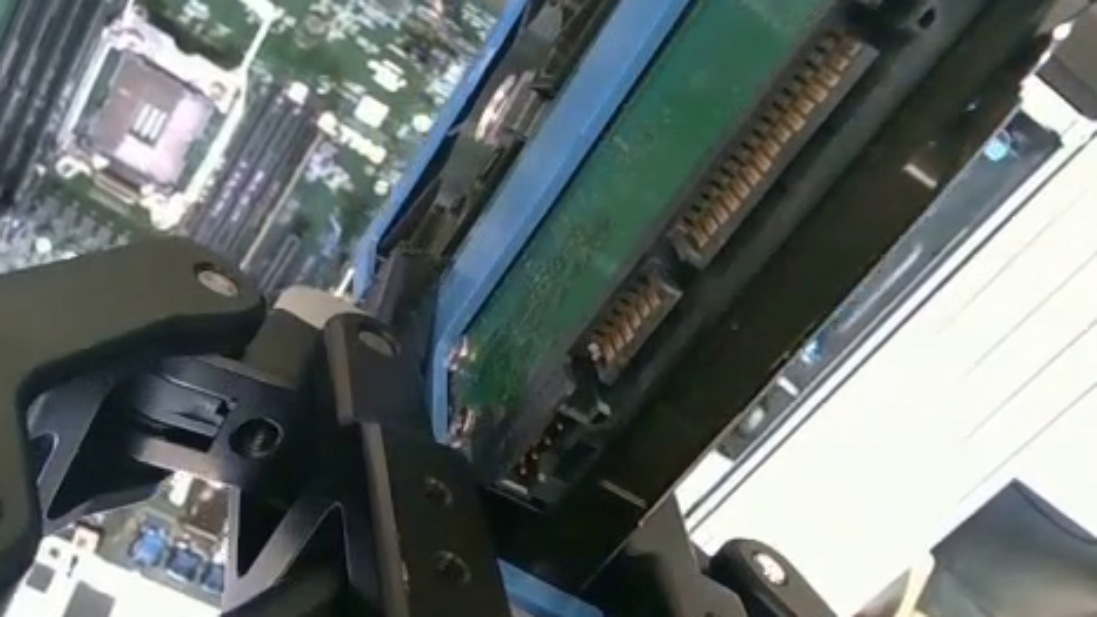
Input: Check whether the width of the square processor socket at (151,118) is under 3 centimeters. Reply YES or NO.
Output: NO
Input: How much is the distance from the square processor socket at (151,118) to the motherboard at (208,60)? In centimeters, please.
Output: Around 4.5 centimeters, point to point.
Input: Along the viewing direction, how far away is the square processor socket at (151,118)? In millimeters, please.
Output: Approximately 492 millimeters.
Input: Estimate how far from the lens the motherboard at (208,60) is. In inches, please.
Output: It's about 18.8 inches away.
